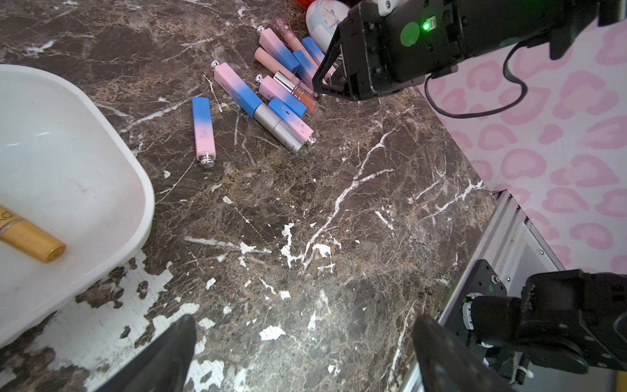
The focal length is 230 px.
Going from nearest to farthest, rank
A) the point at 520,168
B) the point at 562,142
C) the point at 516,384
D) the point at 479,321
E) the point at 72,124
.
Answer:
1. the point at 72,124
2. the point at 479,321
3. the point at 516,384
4. the point at 562,142
5. the point at 520,168

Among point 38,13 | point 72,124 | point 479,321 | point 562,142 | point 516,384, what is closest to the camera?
point 72,124

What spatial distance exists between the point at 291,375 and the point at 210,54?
15.24 inches

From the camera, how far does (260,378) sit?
8.88 inches

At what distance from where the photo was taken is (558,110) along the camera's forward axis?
1.404ft

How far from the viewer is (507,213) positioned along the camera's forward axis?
1.660ft

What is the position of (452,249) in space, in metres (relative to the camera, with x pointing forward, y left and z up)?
(0.398, -0.236, -0.086)

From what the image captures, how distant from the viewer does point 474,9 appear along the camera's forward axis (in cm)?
15.2

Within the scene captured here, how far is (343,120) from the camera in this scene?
0.382m

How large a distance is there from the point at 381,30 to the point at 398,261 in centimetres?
27.5

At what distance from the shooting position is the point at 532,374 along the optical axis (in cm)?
37.7

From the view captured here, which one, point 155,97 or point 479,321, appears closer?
point 155,97

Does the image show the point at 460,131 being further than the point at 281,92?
Yes

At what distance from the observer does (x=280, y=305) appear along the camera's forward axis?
0.254 metres

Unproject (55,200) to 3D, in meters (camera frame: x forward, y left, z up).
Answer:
(0.195, 0.231, -0.004)

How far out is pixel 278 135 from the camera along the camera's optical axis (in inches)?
11.92

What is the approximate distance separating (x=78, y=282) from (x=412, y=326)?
0.357m

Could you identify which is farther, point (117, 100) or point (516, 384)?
point (516, 384)

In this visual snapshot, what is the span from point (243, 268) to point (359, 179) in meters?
0.209

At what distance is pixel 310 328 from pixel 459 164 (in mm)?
433

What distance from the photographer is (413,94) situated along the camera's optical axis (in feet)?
1.612

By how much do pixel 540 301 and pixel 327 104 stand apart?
14.45 inches

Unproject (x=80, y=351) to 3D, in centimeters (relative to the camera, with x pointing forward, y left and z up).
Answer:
(17.8, 18.9, -11.8)
